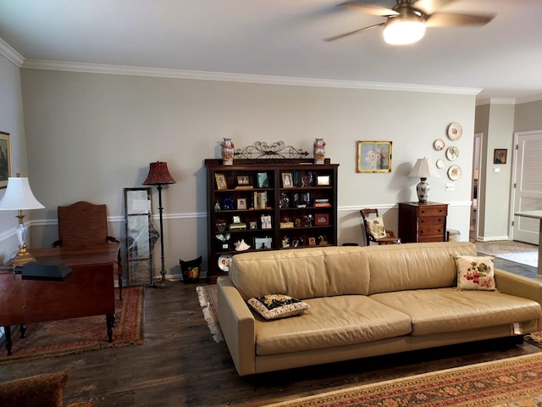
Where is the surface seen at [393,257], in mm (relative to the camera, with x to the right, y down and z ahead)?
(1073, 472, 3213)

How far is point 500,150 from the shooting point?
695 centimetres

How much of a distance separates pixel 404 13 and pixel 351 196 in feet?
10.8

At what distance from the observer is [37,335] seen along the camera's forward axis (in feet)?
10.7

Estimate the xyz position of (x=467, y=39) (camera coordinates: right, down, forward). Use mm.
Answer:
(1922, -1606, 3592)

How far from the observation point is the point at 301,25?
321cm

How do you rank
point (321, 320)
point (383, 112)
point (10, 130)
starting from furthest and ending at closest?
point (383, 112) > point (10, 130) > point (321, 320)

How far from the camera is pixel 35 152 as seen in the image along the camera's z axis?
14.2 ft

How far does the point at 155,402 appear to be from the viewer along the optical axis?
231 cm

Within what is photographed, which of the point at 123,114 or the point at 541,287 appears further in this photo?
the point at 123,114

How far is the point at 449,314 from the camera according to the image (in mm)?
2674

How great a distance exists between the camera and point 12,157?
3828 mm

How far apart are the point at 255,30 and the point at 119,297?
10.4 feet

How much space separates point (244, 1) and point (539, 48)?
3261 millimetres

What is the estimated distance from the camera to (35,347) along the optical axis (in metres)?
3.02

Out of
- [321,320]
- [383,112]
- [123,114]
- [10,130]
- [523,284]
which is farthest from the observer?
[383,112]

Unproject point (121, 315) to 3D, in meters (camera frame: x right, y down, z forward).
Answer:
(-1.50, 1.12, 3.67)

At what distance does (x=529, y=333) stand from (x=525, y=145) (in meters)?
5.04

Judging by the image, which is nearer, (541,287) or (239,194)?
(541,287)

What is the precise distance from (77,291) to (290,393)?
1.84 m

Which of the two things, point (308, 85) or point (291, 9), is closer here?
point (291, 9)

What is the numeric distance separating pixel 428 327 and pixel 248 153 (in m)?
3.26

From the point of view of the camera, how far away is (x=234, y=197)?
5.00 metres
